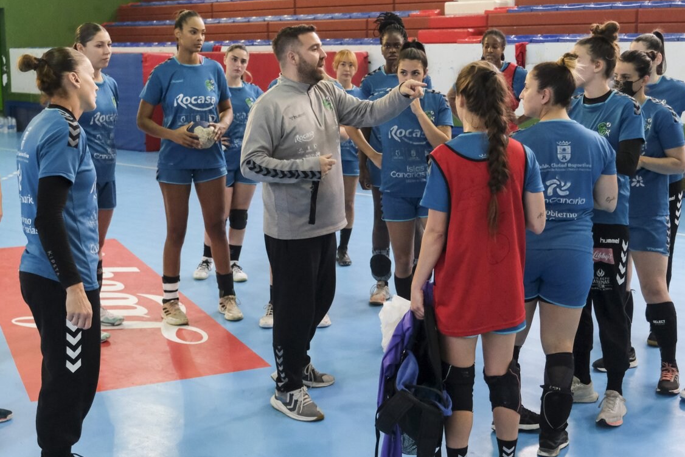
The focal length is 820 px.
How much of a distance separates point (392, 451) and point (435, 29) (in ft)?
37.1

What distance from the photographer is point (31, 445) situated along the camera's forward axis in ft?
12.2

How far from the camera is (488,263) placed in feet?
9.57

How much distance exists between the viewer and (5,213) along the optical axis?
898cm

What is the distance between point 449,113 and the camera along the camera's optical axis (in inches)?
194

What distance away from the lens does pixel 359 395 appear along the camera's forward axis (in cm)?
429

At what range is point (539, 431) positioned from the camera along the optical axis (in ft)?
12.4

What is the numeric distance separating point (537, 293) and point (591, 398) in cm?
110

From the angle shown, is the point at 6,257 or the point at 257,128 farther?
the point at 6,257

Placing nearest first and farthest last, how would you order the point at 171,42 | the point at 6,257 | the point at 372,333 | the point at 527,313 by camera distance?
1. the point at 527,313
2. the point at 372,333
3. the point at 6,257
4. the point at 171,42

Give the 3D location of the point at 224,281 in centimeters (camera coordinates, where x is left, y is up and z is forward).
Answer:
(79, -35, 552)

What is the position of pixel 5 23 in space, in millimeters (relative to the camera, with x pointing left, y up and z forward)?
(7502, 4575, 18359)

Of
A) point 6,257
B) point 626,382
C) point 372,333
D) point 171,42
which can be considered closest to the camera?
point 626,382

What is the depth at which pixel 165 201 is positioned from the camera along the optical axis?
525 centimetres

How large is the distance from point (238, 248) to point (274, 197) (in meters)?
2.55

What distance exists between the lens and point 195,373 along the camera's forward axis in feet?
14.9

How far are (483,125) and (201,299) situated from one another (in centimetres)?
348

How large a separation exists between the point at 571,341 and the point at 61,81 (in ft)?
7.27

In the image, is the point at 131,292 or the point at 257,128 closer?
the point at 257,128

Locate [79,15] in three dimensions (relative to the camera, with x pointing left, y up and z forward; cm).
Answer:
(631, 512, 1975)

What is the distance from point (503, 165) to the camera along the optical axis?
2.83 m

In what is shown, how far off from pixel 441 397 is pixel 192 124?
9.14ft

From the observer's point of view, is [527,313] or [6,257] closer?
[527,313]
